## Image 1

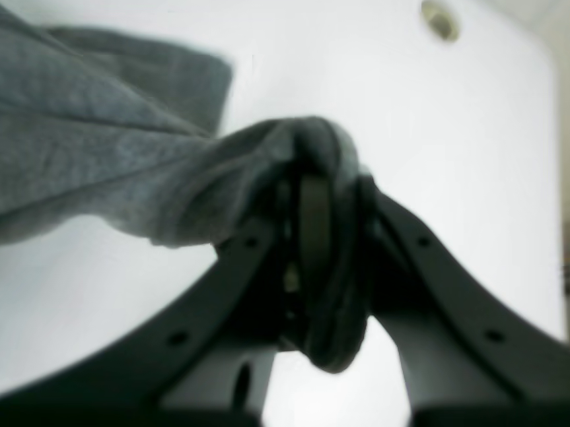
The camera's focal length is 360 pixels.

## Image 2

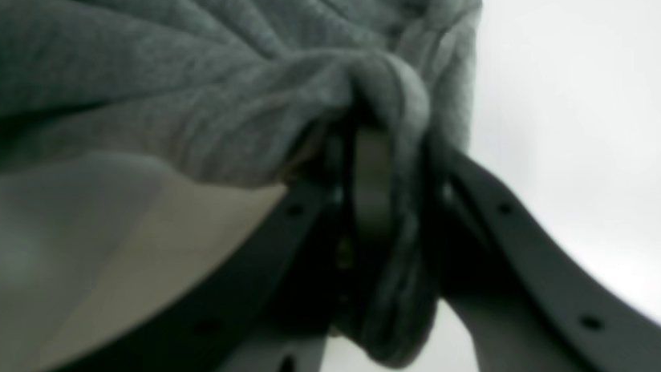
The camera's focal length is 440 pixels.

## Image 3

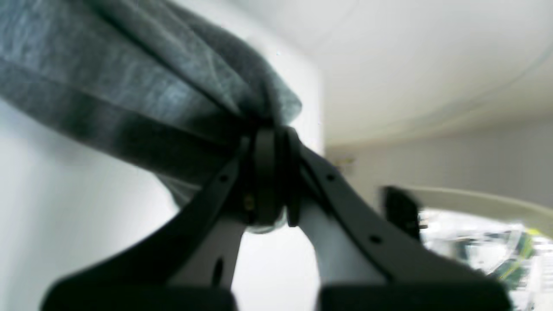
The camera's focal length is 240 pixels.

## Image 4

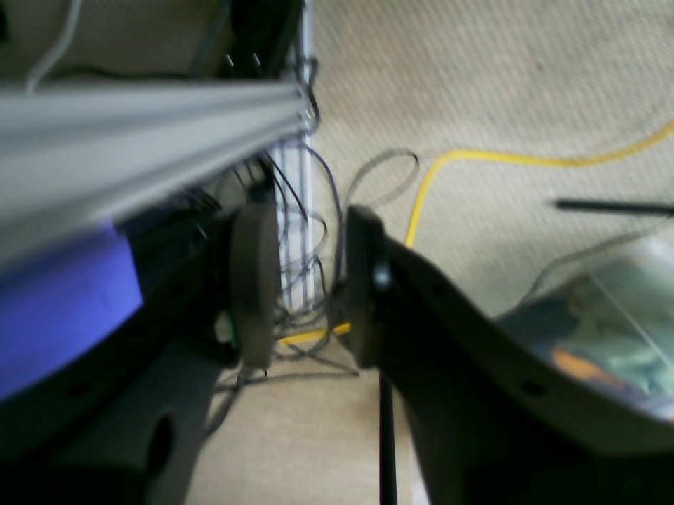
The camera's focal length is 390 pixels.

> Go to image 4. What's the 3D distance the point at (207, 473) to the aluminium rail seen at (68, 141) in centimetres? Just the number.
119.1
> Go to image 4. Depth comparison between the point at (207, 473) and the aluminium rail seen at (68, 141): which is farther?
point at (207, 473)
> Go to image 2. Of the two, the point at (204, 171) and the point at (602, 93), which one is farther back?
point at (602, 93)
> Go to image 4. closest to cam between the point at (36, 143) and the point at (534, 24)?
point at (36, 143)
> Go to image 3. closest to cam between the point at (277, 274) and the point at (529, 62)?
point at (277, 274)
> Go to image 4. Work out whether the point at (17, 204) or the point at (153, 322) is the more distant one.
point at (17, 204)
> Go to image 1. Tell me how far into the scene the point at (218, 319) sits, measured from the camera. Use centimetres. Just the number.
6.5
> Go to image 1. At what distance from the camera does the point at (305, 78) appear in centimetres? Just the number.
34.5
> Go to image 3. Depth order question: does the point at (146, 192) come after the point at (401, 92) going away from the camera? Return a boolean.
false
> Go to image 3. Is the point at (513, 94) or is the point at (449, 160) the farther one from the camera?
point at (449, 160)
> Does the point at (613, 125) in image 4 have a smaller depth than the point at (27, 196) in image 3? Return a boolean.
false
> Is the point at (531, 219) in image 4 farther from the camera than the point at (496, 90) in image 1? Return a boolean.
true
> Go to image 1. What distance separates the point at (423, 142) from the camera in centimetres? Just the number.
36.8
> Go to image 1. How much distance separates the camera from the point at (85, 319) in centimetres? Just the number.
25.9
